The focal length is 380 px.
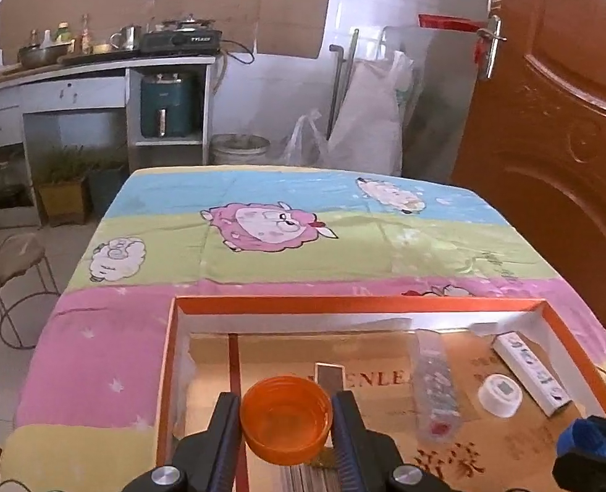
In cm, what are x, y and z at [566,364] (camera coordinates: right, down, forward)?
(21.6, 8.6, 24.2)

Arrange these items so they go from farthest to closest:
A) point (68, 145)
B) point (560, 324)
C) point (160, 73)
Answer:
point (68, 145) > point (160, 73) > point (560, 324)

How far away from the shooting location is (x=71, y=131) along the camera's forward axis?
5.191 feet

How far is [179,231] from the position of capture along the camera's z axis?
35.7cm

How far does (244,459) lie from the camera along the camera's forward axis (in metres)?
0.16

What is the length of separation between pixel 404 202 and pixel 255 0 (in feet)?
5.54

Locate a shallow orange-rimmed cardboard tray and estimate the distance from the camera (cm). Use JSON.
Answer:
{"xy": [354, 304], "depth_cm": 24.9}

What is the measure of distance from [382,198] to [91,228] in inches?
59.14

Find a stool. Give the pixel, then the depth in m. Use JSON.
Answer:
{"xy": [14, 269], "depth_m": 0.848}

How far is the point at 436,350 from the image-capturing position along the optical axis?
22.7cm

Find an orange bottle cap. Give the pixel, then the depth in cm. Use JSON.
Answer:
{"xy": [286, 421], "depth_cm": 11.1}

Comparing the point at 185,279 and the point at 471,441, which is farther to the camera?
the point at 185,279

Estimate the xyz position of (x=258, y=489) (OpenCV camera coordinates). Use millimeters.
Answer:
(-20, 113, 151)

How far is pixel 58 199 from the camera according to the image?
1481 millimetres

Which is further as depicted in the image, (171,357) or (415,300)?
(415,300)

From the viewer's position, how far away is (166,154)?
5.104 ft

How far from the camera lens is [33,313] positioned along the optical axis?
1053mm

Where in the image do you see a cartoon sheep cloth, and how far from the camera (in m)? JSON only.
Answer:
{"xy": [286, 232], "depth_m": 0.378}

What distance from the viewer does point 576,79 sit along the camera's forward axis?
1.884 feet

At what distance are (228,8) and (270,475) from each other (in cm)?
200.2

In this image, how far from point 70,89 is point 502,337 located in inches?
63.76
